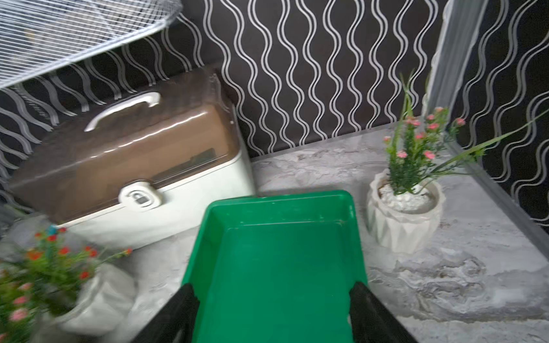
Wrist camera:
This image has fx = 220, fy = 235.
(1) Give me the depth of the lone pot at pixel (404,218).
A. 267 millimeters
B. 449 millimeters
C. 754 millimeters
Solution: A.
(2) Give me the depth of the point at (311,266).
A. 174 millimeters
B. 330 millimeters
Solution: B.
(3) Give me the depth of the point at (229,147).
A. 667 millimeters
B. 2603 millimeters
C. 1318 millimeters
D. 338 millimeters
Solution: D.
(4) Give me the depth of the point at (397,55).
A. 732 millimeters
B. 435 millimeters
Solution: B.
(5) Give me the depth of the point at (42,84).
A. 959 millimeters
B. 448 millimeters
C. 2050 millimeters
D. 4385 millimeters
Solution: B.
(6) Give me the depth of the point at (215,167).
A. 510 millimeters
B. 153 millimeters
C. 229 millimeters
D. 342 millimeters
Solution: D.
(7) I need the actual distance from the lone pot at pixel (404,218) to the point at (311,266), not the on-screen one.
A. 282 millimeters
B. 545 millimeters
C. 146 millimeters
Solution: C.
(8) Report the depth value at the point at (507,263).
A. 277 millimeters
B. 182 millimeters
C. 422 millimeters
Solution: A.
